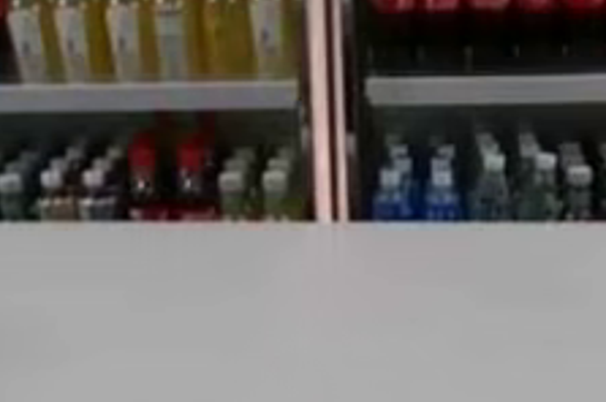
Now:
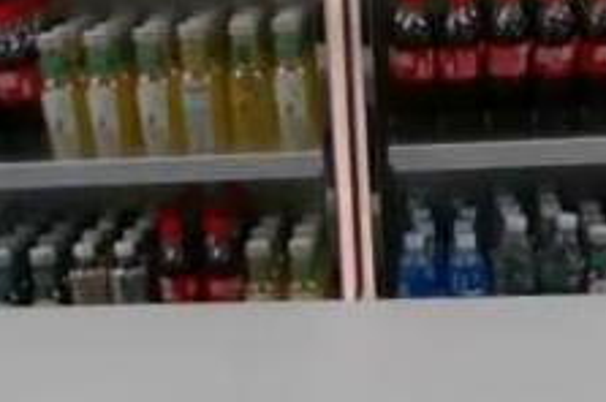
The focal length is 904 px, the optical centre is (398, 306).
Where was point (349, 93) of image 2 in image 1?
[327, 24]
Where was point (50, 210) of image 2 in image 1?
[17, 137]
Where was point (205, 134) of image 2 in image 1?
[177, 60]
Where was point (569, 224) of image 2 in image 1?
[548, 164]
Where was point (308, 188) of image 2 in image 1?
[283, 121]
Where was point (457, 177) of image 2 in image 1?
[436, 113]
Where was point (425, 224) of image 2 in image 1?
[402, 160]
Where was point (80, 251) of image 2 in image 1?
[47, 179]
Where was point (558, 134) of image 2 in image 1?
[539, 71]
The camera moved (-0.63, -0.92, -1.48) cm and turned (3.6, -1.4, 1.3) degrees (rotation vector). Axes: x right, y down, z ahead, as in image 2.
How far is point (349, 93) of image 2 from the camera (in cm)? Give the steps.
Same point in image 1: (327, 24)
Lens distortion: small
With the camera's turn undone = (327, 24) rotated by (-3.6, 1.4, -1.3) degrees = (345, 87)
Shift in y = 87 - 93 = -6 px, too small to triangulate
Depth: about 125.8 cm
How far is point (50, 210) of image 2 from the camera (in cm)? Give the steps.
Same point in image 1: (17, 137)
Lens distortion: small
With the camera's turn undone = (17, 137) rotated by (-3.6, 1.4, -1.3) degrees = (43, 205)
Shift in x = 43 - 50 = -7 px, too small to triangulate
Depth: about 168.0 cm
